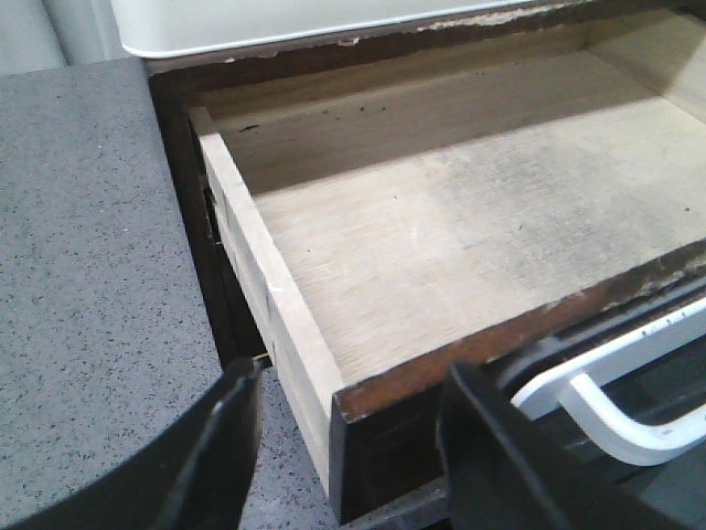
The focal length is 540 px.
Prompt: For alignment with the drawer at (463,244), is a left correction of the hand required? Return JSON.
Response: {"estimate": false}

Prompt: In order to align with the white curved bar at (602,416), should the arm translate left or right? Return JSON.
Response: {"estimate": "right"}

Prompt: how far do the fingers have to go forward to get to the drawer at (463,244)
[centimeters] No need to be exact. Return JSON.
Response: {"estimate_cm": 17}

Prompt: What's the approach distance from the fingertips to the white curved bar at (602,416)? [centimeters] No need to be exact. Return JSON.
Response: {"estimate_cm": 2}

